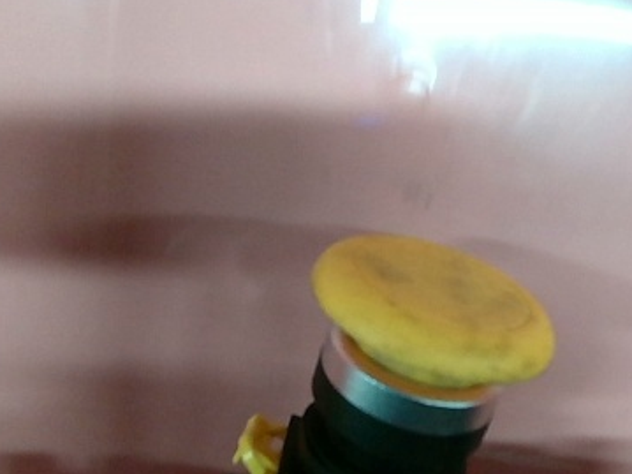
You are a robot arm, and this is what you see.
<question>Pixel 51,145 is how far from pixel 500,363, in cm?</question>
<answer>9.9 cm</answer>
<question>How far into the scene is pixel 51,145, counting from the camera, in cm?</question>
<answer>14.3 cm</answer>
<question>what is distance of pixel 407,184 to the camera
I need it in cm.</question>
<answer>13.6 cm</answer>
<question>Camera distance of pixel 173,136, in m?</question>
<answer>0.139 m</answer>
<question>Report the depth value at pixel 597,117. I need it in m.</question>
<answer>0.129 m</answer>
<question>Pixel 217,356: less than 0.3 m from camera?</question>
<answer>yes</answer>
